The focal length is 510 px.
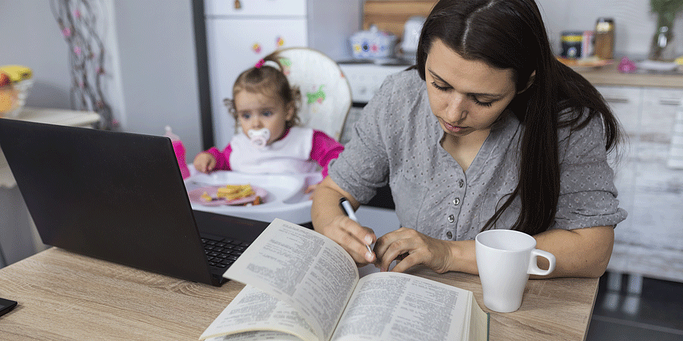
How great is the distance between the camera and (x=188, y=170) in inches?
62.8

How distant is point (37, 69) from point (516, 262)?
202 centimetres

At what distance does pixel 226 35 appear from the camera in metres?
2.42

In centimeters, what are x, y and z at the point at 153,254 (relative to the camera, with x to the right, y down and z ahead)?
(-28, 12, 75)

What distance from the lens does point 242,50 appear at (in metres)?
2.41

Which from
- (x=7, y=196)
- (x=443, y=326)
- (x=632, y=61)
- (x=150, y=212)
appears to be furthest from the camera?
(x=632, y=61)

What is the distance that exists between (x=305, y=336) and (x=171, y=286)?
277 millimetres

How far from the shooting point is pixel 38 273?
79 cm

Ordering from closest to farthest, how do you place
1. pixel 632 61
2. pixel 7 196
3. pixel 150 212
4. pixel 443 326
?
1. pixel 443 326
2. pixel 150 212
3. pixel 7 196
4. pixel 632 61

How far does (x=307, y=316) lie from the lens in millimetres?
579

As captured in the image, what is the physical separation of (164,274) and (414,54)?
2.01m

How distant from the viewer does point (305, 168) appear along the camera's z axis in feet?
5.78

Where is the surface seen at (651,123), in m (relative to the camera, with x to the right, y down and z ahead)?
(1.21, -0.18, 1.97)

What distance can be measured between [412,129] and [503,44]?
0.34 metres

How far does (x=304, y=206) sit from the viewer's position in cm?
126

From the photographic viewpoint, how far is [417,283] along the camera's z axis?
682 millimetres

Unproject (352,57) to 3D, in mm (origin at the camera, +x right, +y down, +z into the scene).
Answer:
(58, -579, 2598)

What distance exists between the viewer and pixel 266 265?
0.61 m

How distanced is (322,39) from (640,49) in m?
1.49

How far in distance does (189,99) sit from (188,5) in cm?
43

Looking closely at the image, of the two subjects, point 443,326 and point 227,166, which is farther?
point 227,166

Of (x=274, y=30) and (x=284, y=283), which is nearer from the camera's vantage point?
(x=284, y=283)
